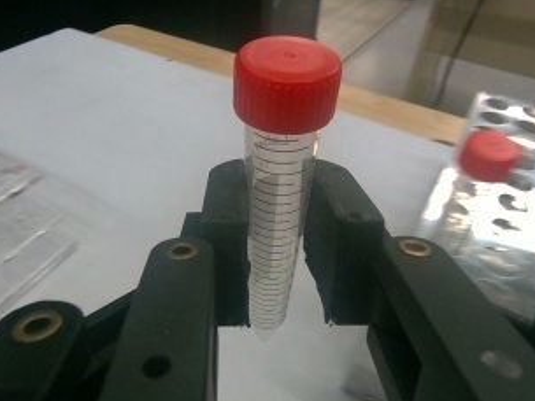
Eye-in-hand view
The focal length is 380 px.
the red cap at pixel column 286, row 67 distance from lens	64mm
the red cap at pixel column 286, row 67 span across	19mm
